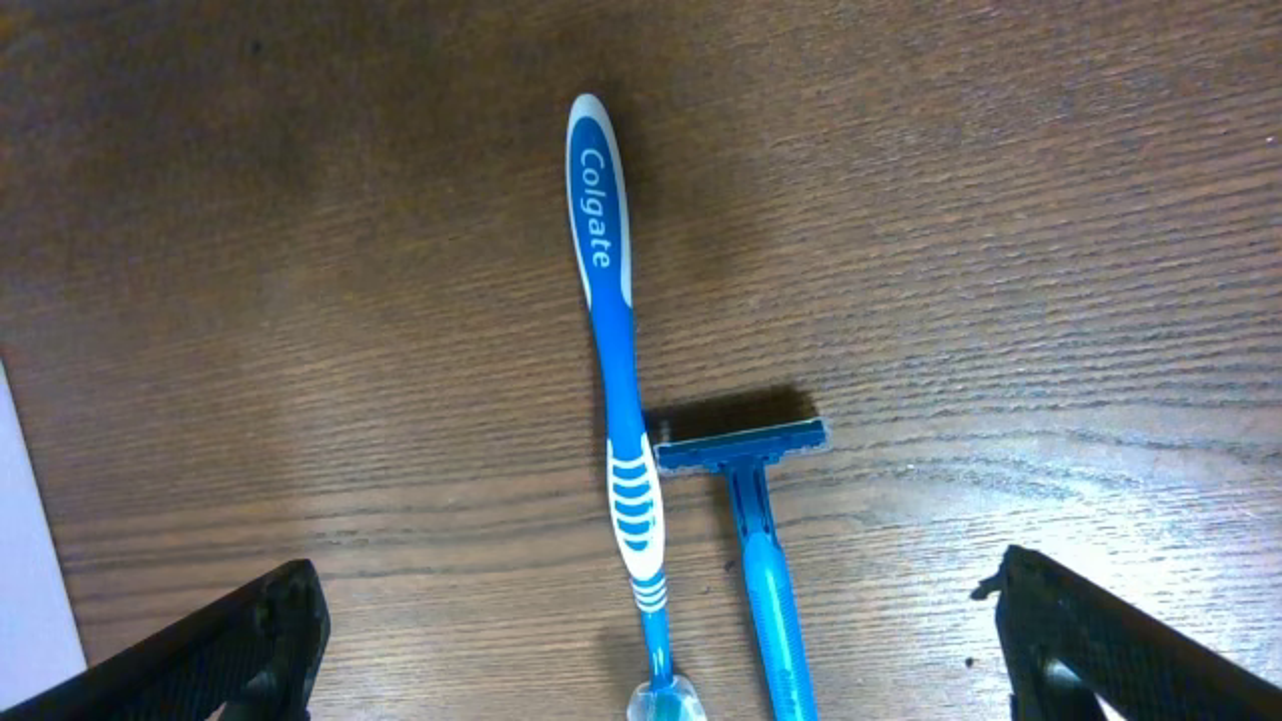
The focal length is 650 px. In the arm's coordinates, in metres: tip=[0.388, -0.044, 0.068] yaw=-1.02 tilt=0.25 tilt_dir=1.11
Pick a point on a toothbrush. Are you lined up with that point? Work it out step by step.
Toothbrush: pixel (637, 507)
Spot straight below the gripper: (673, 443)
Gap right in the picture: about -0.009 m
Gap up in the picture: about -0.016 m
Picture right, in the arm's axes = (cos(yaw), sin(yaw)) = (cos(-1.02), sin(-1.02)) = (0.523, -0.852)
Picture up, in the arm's axes = (-sin(yaw), cos(yaw)) = (0.852, 0.523)
Move = gap right * picture right + gap up * picture up = -0.009 * (0.523, -0.852) + (-0.016) * (0.852, 0.523) = (-0.018, -0.001) m
Target = tip + move = (0.388, -0.044) + (-0.018, -0.001) = (0.370, -0.045) m
Distance to move = sqrt((-0.018)^2 + (-0.001)^2) = 0.018 m
Lined up (within 0.02 m)? 0.018 < 0.02, so yes
